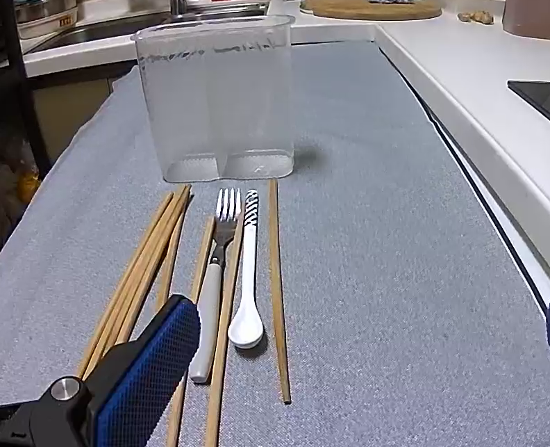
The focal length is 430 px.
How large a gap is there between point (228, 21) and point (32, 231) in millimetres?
284

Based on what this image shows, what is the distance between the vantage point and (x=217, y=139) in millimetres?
416

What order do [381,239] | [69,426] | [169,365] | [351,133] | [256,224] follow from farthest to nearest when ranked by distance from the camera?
1. [351,133]
2. [256,224]
3. [381,239]
4. [169,365]
5. [69,426]

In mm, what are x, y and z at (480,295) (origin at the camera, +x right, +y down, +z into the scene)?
(143, 54, 274)

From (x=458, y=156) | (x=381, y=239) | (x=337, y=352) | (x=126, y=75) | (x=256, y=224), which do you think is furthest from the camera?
(x=126, y=75)

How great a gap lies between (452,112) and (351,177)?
14.0 cm

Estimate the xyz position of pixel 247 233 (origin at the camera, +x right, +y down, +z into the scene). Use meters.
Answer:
(-0.023, 0.008, 0.357)

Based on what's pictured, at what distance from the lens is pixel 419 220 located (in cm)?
34.9

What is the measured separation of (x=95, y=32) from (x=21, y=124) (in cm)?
41.4

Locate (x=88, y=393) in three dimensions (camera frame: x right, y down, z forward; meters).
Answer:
(-0.039, 0.034, 0.076)

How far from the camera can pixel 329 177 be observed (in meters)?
0.42

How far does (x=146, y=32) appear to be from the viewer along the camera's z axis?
0.36 m

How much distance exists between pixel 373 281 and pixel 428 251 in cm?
5.5

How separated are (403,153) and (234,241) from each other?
21.3 centimetres

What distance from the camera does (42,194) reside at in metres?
0.45

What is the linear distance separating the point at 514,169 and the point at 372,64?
0.44m

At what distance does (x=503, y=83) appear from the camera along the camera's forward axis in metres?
0.47

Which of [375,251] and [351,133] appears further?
[351,133]

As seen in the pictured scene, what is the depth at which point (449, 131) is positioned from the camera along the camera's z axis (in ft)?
1.45

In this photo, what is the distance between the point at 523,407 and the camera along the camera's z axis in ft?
0.65

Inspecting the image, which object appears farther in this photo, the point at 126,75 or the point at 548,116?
the point at 126,75

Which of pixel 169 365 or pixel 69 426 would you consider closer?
pixel 69 426

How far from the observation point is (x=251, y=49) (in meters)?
0.36
